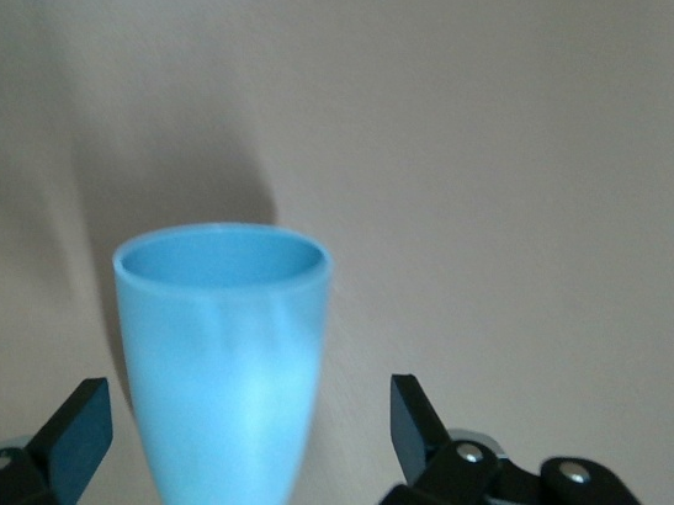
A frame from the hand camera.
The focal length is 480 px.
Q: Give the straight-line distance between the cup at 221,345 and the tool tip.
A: About 0.021 m straight-line.
